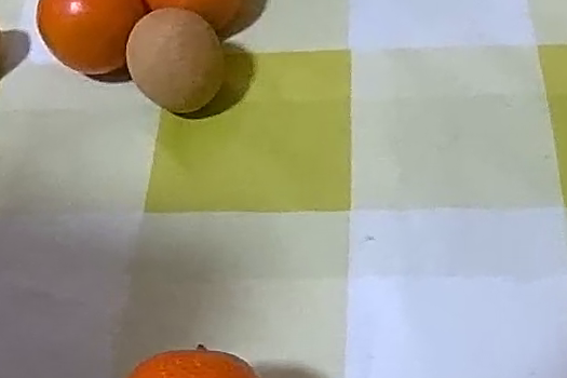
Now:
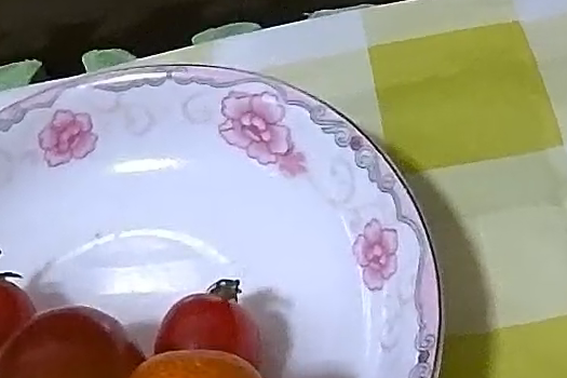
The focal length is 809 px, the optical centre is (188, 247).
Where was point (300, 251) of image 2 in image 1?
out of view
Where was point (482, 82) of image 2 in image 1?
out of view
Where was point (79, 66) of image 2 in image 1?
out of view
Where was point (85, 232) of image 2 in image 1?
out of view
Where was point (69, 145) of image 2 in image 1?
out of view
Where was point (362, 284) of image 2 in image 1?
out of view
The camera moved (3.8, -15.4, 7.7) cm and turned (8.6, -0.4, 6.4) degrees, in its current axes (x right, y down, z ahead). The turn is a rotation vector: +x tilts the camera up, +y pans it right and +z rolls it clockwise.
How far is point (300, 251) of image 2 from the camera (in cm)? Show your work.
In image 1: out of view, so can't triangulate
Estimated depth ≈ 22.3 cm
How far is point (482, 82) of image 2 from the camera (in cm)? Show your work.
In image 1: out of view, so can't triangulate
Estimated depth ≈ 24.6 cm
